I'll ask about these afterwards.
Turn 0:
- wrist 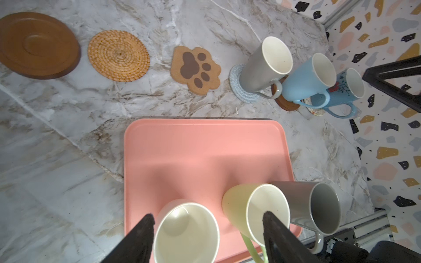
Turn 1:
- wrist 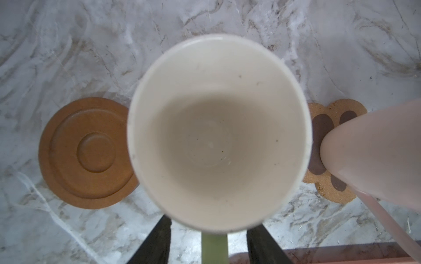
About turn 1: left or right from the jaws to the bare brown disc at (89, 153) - Left
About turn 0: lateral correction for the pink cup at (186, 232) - 34 mm to the left
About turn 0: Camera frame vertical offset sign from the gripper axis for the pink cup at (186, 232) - Down
